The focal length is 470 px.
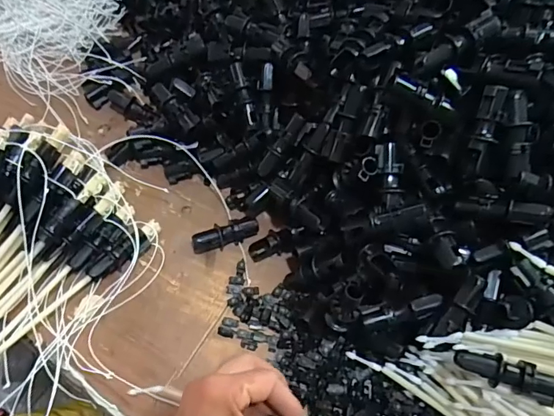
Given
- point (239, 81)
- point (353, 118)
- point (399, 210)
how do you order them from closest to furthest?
point (399, 210)
point (353, 118)
point (239, 81)

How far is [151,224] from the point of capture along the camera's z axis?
1.501 feet

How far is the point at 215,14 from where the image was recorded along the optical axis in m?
0.502

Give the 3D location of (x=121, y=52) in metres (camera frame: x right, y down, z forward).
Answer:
(-0.184, -0.182, 0.543)

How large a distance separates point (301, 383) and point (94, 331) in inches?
7.64

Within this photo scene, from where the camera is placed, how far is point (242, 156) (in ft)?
1.547

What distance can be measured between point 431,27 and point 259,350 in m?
0.315

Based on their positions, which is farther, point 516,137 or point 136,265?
point 136,265

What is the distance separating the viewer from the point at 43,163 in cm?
40.7

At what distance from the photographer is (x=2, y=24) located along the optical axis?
554 millimetres

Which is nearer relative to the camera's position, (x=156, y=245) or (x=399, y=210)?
(x=399, y=210)

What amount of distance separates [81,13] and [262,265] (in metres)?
0.388

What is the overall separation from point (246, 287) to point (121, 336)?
0.126 metres

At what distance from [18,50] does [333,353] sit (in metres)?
0.505

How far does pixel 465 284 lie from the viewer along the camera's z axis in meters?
0.387

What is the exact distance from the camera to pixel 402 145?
428mm

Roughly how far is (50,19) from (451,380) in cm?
58.5

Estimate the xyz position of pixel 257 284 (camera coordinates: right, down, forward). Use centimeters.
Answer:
(-2.0, 7.4, 44.8)

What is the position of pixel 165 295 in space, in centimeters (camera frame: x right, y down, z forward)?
(-10.8, 8.5, 43.8)

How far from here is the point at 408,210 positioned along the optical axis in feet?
1.244

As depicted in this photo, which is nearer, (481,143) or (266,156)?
(481,143)

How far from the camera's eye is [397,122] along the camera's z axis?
425mm

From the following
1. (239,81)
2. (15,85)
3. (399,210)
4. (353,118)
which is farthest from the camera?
(15,85)
